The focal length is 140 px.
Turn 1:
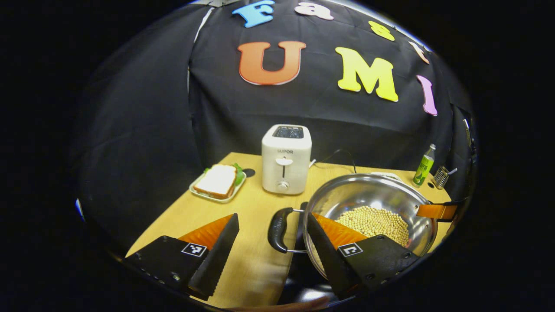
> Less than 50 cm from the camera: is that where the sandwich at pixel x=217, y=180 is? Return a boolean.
true
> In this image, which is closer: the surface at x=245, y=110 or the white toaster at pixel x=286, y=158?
The closer one is the white toaster at pixel x=286, y=158.
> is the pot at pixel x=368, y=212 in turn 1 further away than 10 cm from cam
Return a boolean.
true
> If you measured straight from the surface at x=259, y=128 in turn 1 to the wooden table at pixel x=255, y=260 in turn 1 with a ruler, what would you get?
Roughly 50 cm in a straight line.
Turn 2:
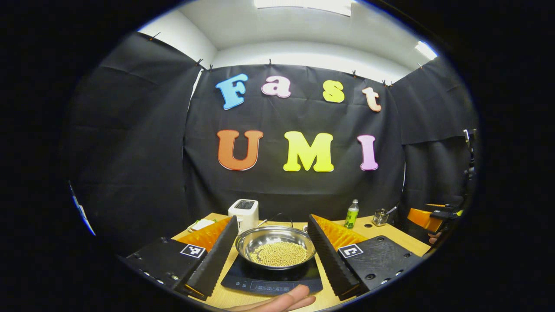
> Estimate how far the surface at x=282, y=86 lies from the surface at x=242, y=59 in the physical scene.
approx 55 cm
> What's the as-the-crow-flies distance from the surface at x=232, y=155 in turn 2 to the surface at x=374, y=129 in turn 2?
~104 cm
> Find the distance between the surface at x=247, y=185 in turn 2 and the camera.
It's roughly 81 cm from the lens.
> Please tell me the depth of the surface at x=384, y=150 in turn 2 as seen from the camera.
It's 82 cm away.
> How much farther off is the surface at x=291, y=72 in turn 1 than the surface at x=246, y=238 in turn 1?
Approximately 24 cm.
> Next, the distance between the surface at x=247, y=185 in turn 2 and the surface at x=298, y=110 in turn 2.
64 cm or so.
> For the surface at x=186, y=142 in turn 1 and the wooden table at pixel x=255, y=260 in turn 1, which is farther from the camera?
the surface at x=186, y=142 in turn 1
